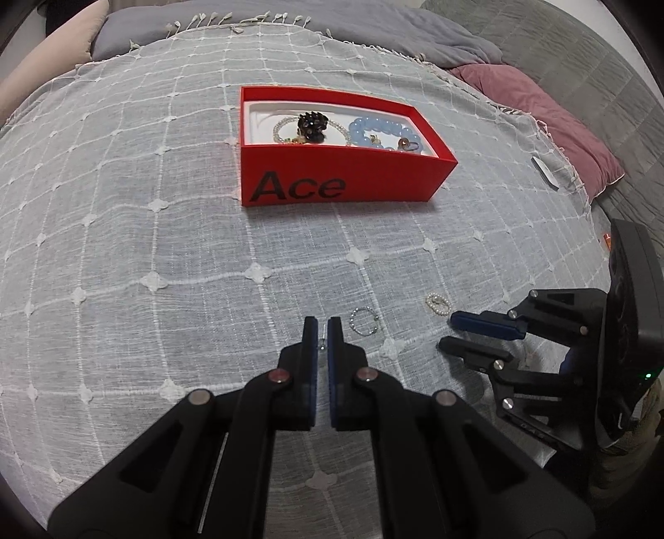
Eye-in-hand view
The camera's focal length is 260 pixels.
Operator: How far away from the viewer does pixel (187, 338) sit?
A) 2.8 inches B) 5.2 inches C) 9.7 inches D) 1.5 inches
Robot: B
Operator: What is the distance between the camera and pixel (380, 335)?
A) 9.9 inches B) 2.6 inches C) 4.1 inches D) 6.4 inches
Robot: D
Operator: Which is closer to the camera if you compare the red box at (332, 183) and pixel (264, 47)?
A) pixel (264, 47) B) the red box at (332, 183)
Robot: B
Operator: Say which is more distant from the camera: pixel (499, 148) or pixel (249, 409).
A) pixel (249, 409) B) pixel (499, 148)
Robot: B
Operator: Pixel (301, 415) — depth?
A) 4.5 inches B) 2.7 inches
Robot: B
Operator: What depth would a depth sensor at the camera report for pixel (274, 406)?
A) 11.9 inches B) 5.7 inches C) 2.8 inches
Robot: C
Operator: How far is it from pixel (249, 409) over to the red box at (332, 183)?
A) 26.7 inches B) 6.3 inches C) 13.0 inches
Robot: B
